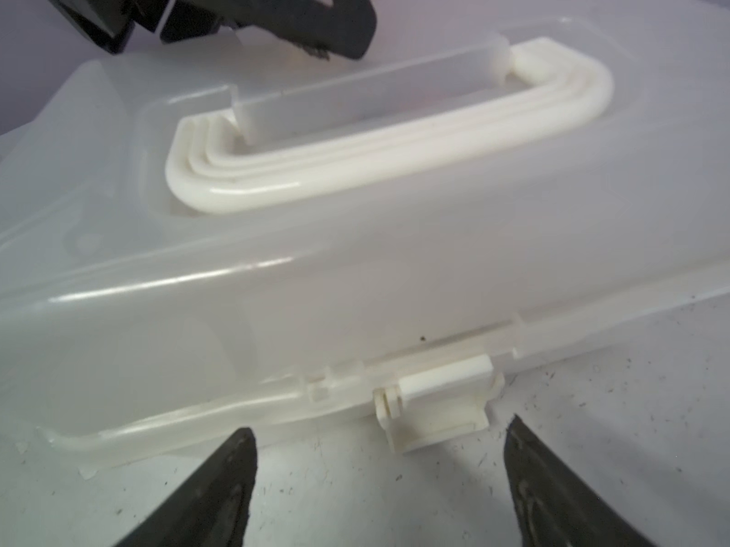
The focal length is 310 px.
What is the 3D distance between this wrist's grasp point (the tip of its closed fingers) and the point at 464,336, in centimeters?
4.4

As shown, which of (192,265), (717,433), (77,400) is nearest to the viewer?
(192,265)

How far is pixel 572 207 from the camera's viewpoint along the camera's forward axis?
80 mm

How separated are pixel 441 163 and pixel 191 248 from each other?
6.5cm

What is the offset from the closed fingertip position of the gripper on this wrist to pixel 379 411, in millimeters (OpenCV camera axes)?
(2, 0, 22)

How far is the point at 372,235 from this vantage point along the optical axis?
75 mm

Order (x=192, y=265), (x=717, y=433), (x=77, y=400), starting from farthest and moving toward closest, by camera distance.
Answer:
(x=717, y=433) → (x=77, y=400) → (x=192, y=265)

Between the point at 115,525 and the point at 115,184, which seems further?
the point at 115,525

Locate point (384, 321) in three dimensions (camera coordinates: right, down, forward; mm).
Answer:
(6, 14, 95)

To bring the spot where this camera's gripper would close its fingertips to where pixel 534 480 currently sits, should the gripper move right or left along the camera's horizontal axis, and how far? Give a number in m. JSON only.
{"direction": "right", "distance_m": 0.039}

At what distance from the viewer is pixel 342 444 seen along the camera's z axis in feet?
0.532

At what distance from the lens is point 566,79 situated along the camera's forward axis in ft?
0.287

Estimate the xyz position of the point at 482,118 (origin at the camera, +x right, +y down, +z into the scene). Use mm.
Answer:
(32, -40, 82)

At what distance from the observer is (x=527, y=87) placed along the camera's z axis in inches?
3.89

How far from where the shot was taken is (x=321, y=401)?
11.7 centimetres

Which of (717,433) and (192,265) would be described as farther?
(717,433)

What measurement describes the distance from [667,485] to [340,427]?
0.154 meters

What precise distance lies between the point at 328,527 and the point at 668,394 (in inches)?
7.16

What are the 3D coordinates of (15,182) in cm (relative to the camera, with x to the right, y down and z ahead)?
(-10.3, -2.5, 9.3)

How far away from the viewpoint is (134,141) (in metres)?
0.100

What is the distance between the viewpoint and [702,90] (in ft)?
0.263

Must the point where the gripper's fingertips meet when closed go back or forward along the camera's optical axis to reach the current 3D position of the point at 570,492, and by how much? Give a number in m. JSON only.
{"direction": "back", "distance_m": 0.030}

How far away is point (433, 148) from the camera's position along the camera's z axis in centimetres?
8.0

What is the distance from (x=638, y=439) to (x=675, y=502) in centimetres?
2.4

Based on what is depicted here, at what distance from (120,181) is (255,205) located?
0.043 meters

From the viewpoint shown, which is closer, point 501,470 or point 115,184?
point 115,184

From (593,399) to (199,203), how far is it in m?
0.197
